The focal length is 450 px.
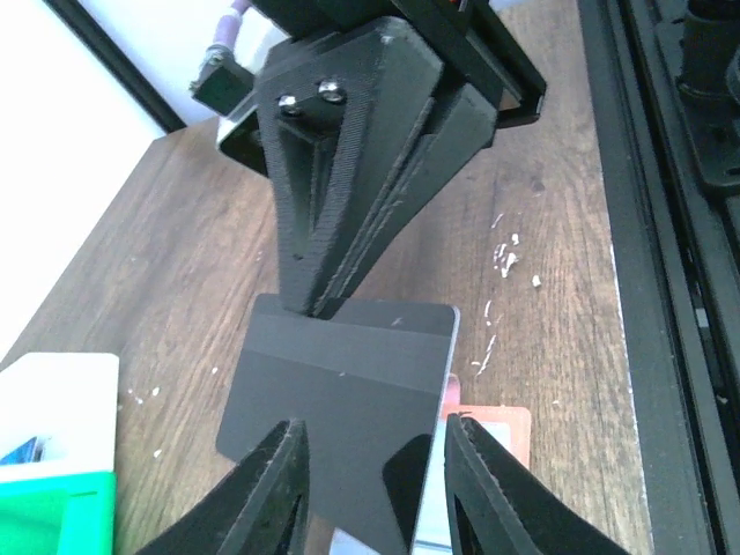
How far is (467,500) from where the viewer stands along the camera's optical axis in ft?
0.240

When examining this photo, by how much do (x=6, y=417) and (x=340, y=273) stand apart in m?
0.430

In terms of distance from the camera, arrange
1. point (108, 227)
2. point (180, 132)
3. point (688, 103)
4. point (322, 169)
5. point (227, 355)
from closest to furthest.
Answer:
point (322, 169)
point (688, 103)
point (227, 355)
point (108, 227)
point (180, 132)

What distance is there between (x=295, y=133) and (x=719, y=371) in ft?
0.759

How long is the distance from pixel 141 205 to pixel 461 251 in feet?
1.735

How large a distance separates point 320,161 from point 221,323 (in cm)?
30.6

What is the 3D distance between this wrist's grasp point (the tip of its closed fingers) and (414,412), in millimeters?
11

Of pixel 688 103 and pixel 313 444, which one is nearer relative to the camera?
pixel 313 444

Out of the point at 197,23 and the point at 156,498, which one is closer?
the point at 156,498

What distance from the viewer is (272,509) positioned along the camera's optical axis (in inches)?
2.52

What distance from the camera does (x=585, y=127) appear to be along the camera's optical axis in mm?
358

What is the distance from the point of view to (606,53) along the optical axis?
1.317ft

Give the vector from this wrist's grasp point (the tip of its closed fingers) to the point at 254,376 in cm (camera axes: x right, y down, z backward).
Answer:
(-3.8, -0.5, -4.5)

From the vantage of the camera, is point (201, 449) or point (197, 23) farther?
point (197, 23)

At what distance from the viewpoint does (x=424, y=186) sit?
0.132 m

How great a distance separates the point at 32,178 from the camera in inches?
24.87

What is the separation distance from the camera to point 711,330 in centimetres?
23.5

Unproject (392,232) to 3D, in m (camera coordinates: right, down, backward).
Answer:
(0.005, -0.014, -0.133)

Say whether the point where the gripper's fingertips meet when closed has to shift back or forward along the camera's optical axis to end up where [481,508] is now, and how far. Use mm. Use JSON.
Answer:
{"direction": "back", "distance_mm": 30}

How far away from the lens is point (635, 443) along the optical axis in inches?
8.60

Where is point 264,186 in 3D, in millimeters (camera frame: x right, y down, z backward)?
(-130, -111, -531)

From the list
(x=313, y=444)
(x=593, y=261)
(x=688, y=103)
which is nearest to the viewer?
(x=313, y=444)

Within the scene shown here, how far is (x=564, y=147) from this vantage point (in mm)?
355

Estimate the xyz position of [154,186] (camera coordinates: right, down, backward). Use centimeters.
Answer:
(-33.4, -14.4, -68.2)

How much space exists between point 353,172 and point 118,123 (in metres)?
0.806

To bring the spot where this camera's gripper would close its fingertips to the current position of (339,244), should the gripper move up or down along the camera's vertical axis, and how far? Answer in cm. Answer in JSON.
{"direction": "up", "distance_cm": 4.5}

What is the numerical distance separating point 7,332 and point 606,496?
2.295 ft
